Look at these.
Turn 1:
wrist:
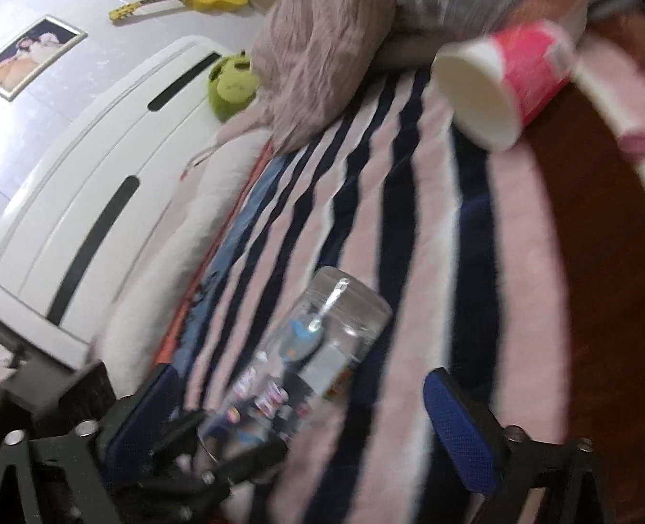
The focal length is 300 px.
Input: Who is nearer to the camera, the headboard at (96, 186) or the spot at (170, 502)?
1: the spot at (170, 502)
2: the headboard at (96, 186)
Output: 1
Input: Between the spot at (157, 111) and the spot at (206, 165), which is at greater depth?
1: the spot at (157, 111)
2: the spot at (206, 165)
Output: 1
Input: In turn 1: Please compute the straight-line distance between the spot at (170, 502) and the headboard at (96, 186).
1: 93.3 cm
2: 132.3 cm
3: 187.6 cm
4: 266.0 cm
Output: 1
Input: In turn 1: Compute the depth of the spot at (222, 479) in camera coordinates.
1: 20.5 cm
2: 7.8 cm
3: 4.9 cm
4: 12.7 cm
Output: 4
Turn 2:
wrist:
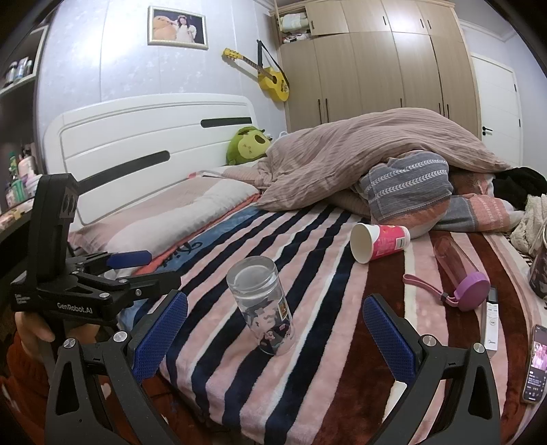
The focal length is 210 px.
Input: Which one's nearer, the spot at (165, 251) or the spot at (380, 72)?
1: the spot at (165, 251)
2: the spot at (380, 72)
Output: 1
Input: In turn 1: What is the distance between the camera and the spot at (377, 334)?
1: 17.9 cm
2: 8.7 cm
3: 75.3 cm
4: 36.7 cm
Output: 1
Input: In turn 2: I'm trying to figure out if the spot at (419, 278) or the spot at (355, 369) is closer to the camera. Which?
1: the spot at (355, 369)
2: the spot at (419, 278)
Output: 1
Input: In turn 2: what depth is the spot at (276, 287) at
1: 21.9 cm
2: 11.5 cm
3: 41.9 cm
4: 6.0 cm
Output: 1
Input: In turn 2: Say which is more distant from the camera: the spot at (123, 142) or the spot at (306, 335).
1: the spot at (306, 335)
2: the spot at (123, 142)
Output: 2
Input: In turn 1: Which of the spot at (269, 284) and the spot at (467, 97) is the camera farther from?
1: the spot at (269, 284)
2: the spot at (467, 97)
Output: 1
